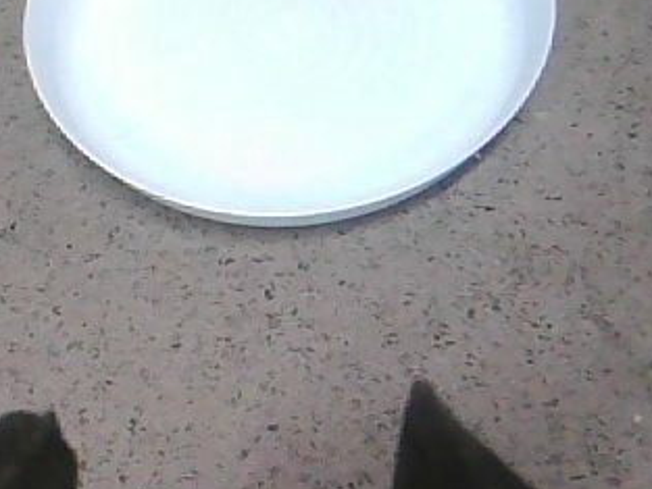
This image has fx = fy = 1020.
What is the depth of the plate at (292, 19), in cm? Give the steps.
True span ~ 18.2 cm
Opposite edges: (23, 26), (555, 26)
Span in pixels = 555 - 23 = 532 px
Distance = focal length * true span / span in pixels = 1020 * 18.2 / 532 = 34.9 cm
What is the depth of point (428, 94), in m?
0.349
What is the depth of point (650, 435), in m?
0.285
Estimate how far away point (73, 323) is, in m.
0.320
